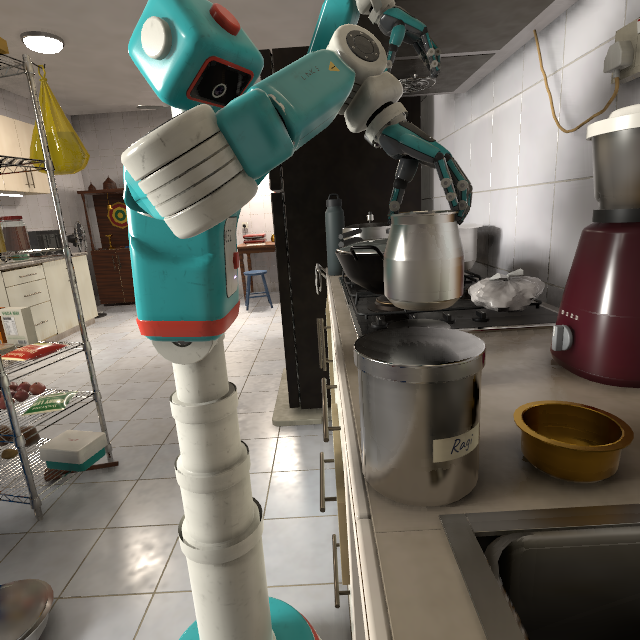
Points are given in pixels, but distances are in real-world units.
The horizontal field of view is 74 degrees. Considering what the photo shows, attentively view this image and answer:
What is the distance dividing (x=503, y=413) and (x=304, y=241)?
169.8cm

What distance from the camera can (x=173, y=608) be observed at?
1.252m

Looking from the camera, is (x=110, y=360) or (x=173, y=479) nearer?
(x=173, y=479)

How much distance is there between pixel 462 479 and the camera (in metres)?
0.383

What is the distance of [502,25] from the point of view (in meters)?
0.990

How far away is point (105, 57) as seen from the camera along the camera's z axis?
152.09 inches

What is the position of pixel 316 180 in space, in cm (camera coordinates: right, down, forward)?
(-1.7, -67.9, 205.9)

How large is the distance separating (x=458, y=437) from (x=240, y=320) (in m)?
4.460

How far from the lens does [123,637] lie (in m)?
1.174

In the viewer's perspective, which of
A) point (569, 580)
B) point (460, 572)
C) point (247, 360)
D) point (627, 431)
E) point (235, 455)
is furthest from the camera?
point (247, 360)

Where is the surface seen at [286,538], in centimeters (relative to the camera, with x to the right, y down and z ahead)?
(-11.8, 77.1, 149.4)

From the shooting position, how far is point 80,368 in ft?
11.330

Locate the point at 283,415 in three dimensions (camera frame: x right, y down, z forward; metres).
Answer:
(-0.201, 0.527, 2.336)

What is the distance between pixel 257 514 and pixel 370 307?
0.568 m

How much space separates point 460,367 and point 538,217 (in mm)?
948

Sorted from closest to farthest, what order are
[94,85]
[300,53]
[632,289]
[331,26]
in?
[632,289] → [331,26] → [300,53] → [94,85]

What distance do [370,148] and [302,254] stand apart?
1.974 ft

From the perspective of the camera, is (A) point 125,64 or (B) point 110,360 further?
(A) point 125,64

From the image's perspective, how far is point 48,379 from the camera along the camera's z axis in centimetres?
324.7

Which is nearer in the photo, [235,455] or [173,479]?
[235,455]

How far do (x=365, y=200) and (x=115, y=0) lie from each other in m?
2.422

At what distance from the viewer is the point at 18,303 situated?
374.4 cm

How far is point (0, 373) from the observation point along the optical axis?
1514 mm
